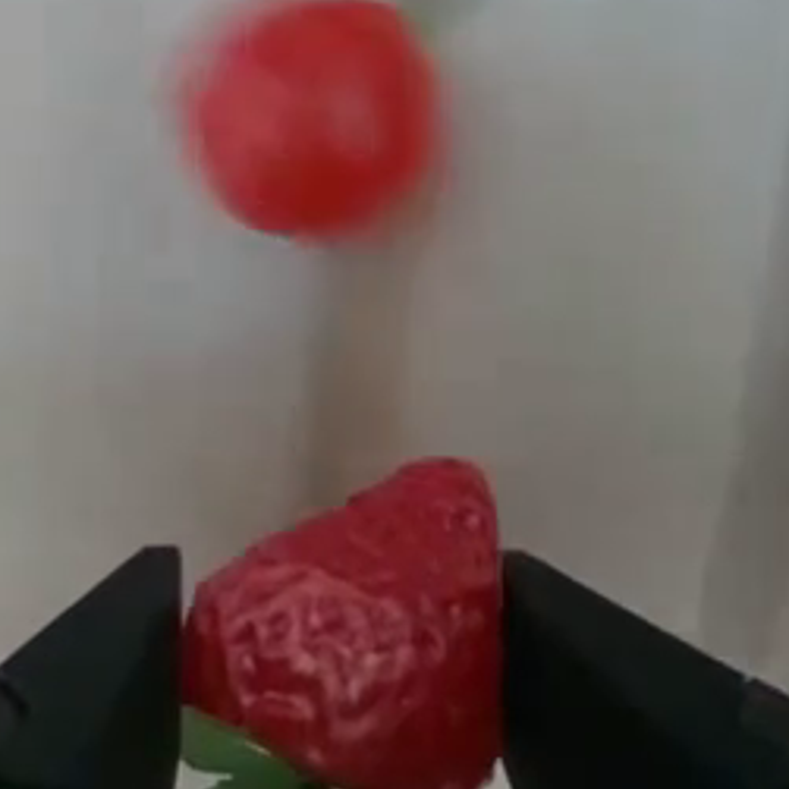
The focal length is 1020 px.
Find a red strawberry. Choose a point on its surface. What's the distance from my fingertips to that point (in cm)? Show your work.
Where the fingertips would meet: pixel (347, 606), depth: about 11.0 cm
Red strawberry: pixel (347, 623), depth: about 8.7 cm
Ahead = object depth - fingertip depth = 8.7 - 11.0 = -2.3 cm
Right of the fingertips: about -0.2 cm
Down from the fingertips: about -0.2 cm
Straight-line distance = sqrt(ahead^2 + right^2 + down^2) = sqrt((-2.3)^2 + (-0.2)^2 + (-0.2)^2) = 2.3 cm
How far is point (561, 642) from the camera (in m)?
0.08
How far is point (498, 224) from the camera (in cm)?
11.2
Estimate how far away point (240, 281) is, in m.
0.12
